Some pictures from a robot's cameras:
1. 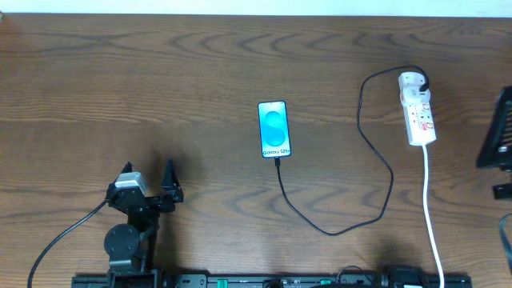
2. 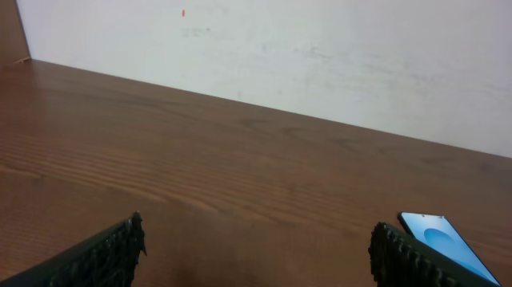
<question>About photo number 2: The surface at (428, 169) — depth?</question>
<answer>The camera sees the surface at (428, 169) at a depth of 51.6cm.</answer>
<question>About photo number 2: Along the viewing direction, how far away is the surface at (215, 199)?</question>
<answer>Seen from the camera, the surface at (215, 199) lies at a depth of 33.5cm.</answer>
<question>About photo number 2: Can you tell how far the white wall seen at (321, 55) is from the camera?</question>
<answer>Relative to the camera, the white wall seen at (321, 55) sits at a depth of 55.4cm.</answer>
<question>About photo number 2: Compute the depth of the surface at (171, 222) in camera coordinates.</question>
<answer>The surface at (171, 222) is at a depth of 29.2cm.</answer>
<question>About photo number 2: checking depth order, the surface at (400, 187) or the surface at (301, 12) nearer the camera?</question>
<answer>Between the surface at (400, 187) and the surface at (301, 12), the one closer to the camera is the surface at (400, 187).</answer>
